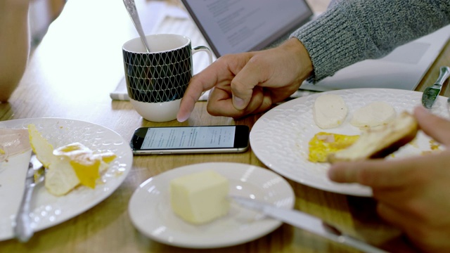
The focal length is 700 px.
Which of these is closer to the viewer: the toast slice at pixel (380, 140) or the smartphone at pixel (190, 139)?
It's the toast slice.
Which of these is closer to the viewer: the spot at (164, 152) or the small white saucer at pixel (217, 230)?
It's the small white saucer at pixel (217, 230).
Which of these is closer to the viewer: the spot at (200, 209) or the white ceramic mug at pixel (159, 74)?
It's the spot at (200, 209).
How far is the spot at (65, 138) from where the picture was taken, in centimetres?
81.2 cm or so.
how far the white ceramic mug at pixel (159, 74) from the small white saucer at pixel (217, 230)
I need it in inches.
My estimate is 11.2 in.
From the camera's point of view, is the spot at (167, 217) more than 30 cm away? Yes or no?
Yes.
